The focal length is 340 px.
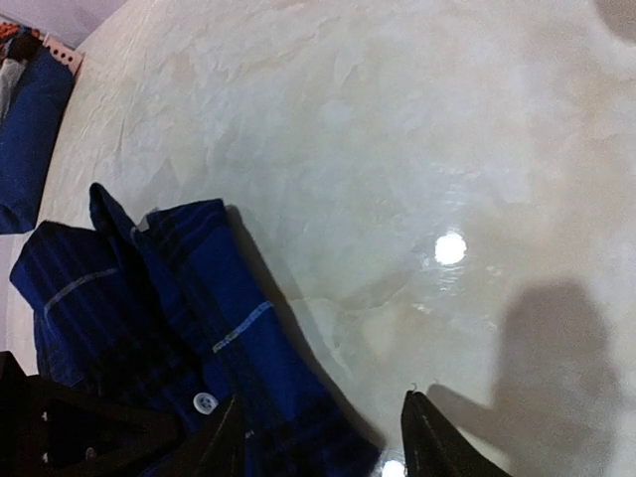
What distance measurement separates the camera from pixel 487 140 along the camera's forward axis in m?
0.113

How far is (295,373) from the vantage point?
12.3 cm

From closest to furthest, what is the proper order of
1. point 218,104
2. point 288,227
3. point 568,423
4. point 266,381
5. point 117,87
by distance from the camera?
point 568,423
point 266,381
point 288,227
point 218,104
point 117,87

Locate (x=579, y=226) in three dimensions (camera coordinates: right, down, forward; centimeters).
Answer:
(8.8, -0.4, 9.2)

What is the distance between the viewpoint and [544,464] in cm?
8.2

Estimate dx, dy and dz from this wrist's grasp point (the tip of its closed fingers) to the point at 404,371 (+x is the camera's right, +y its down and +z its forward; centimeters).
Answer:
(3.0, -0.4, 2.1)

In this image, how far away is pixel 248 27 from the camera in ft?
0.643

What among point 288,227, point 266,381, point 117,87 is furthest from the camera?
point 117,87

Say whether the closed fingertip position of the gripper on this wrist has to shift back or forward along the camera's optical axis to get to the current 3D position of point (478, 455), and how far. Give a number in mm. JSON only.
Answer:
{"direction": "back", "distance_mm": 37}

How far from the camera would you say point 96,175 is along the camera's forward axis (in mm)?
274

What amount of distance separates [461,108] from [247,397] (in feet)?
0.466

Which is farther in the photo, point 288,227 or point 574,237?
point 288,227

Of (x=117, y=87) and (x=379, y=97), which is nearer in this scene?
(x=379, y=97)

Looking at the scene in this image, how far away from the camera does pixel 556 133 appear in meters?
0.099

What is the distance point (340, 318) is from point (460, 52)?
12.3cm

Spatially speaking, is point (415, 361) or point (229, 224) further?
point (229, 224)

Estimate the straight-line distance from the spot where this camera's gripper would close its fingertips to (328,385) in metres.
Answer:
0.036

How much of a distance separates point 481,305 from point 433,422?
49mm

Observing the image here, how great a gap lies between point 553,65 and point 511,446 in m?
0.145

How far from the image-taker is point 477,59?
0.388ft

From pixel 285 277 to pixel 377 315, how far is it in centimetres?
4.4

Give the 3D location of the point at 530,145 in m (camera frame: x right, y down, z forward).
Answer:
(0.077, -0.033, 0.104)

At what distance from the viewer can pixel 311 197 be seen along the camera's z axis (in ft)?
0.481

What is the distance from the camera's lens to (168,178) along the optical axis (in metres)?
0.205

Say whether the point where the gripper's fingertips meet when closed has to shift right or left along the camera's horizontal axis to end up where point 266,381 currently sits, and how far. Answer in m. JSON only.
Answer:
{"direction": "left", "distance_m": 0.022}

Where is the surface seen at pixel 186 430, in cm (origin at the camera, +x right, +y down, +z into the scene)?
(-6.0, 8.7, 12.7)

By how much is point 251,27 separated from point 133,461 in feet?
0.821
